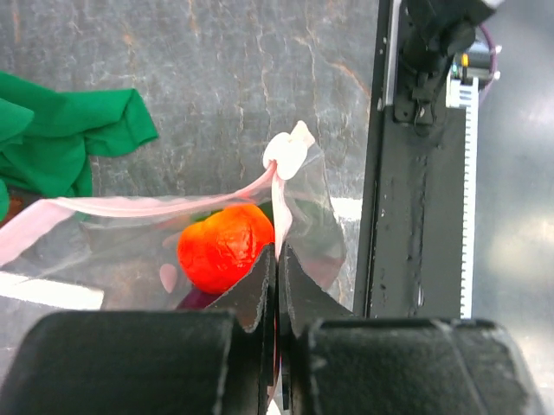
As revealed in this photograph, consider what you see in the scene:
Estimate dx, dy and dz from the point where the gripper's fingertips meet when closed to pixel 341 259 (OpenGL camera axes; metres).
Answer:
(0.077, -0.047, -0.283)

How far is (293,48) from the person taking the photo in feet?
1.622

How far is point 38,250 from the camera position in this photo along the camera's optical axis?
1.483 ft

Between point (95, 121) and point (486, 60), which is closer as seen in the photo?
point (95, 121)

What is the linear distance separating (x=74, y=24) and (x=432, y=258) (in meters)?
0.619

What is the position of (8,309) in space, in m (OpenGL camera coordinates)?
(-0.359, -0.133, -0.440)

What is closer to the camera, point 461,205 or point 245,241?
point 245,241

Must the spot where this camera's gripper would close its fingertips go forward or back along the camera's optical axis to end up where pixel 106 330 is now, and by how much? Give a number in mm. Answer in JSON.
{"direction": "back", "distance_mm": 116}

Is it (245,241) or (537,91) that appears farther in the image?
(537,91)

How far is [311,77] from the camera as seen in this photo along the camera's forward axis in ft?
1.594

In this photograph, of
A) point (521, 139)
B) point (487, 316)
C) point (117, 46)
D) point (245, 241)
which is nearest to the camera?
point (245, 241)

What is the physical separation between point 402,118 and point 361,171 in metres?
0.094

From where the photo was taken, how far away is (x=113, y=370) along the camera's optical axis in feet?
0.102

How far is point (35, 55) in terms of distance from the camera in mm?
501

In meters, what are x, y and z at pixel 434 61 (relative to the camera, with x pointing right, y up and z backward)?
(0.197, 0.190, -0.435)

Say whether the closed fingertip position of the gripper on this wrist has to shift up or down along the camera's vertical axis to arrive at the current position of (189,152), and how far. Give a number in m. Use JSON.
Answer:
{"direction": "up", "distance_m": 0.096}

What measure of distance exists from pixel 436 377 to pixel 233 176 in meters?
0.444

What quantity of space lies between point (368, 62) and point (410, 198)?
0.677ft

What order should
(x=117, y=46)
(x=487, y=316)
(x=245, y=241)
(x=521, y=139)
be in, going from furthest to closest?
(x=117, y=46) > (x=521, y=139) > (x=487, y=316) > (x=245, y=241)

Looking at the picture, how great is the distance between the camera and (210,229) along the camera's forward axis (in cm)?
24.4

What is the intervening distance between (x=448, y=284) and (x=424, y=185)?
0.132 m

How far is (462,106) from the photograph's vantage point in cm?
47.2

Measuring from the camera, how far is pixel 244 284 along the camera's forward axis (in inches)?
3.83

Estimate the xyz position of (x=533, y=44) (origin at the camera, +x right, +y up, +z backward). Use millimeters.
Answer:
(366, 239, -488)

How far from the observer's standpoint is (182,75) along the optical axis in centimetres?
49.1

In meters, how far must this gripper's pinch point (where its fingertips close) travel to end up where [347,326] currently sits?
0.116

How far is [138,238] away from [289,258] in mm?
386
